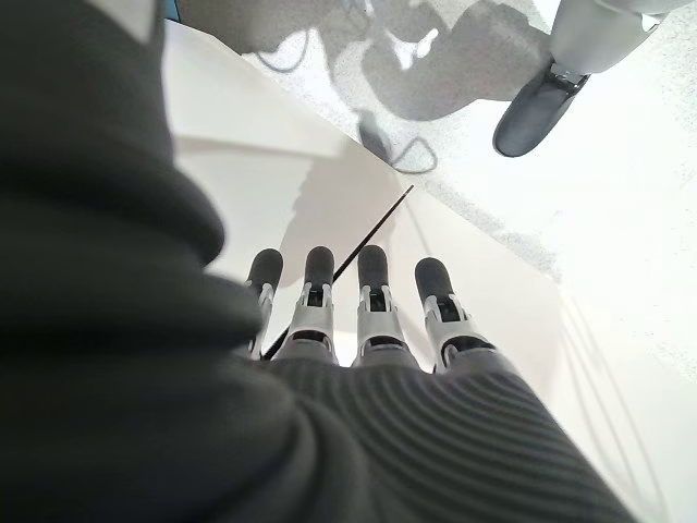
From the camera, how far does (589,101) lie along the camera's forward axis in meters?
0.44

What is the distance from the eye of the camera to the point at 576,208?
491mm

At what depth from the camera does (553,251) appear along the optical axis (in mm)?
521

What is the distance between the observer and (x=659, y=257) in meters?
0.47

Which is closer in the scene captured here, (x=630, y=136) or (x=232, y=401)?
(x=232, y=401)

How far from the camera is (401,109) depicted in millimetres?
527

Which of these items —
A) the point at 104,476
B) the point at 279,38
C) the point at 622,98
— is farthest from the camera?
the point at 279,38

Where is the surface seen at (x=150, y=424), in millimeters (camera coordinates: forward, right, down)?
(46, -24, 23)

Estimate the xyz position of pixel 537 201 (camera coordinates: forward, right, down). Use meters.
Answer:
(0.506, 0.336, -0.098)

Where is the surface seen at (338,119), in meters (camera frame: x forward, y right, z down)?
(0.566, 0.031, -0.252)

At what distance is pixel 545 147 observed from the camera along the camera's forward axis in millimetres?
480

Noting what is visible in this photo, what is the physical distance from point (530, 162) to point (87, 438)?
0.59 m

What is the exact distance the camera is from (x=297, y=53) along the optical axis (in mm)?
554

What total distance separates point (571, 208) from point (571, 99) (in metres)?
0.15

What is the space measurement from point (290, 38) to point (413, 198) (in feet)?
1.20

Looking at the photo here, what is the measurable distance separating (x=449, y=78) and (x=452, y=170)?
0.439 ft

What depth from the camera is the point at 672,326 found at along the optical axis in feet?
1.62

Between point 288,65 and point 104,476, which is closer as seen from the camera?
point 104,476

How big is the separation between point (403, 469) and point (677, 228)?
63.9 centimetres

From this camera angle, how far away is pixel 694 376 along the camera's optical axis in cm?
50.2

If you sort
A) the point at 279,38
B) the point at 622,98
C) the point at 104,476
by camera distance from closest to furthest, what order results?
1. the point at 104,476
2. the point at 622,98
3. the point at 279,38

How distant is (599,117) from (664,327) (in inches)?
13.39
